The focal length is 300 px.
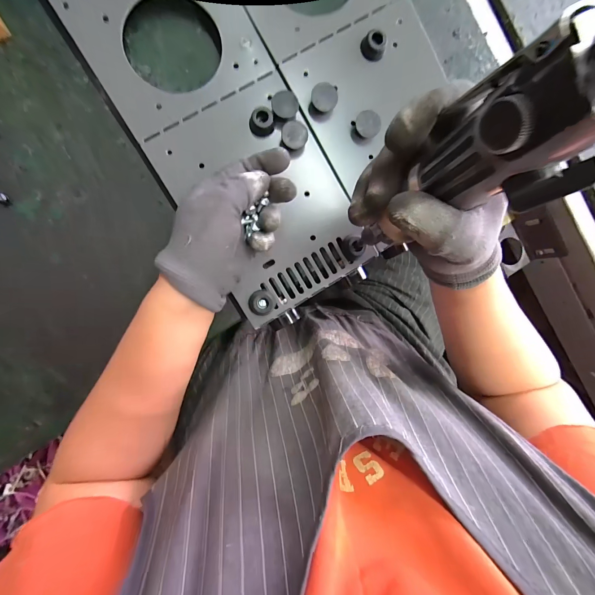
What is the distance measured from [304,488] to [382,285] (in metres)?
0.365

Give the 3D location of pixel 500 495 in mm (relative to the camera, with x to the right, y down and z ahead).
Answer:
(124, 120, 181)

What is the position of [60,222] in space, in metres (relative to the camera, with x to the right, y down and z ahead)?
(-0.227, -0.072, 0.284)

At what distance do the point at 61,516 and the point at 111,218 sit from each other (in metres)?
0.242

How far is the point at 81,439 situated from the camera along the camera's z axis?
9.30 inches

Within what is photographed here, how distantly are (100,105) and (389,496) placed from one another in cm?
40.5

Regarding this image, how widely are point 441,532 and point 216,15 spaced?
1.422 ft

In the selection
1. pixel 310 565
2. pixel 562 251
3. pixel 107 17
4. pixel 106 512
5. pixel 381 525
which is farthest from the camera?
pixel 562 251

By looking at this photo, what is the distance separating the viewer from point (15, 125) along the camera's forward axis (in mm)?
275

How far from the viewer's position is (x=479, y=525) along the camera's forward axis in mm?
166

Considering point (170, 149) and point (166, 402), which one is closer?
point (166, 402)

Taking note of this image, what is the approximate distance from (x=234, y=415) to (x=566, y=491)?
0.234 meters

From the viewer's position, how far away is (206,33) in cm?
28.9

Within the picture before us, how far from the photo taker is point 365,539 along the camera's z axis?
0.171 m

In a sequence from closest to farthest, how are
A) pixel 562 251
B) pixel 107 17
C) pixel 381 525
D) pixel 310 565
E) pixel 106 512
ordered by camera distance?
pixel 310 565, pixel 381 525, pixel 106 512, pixel 107 17, pixel 562 251

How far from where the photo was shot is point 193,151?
0.924 feet

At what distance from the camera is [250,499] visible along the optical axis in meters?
0.185

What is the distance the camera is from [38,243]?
11.00 inches

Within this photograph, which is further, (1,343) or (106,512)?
(1,343)

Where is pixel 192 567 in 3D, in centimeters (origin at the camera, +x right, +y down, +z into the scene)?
(-5.6, 14.4, 15.8)

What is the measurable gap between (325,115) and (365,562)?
34.7 centimetres

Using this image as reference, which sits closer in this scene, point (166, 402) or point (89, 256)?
point (166, 402)

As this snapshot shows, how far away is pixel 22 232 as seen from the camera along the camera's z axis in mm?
277
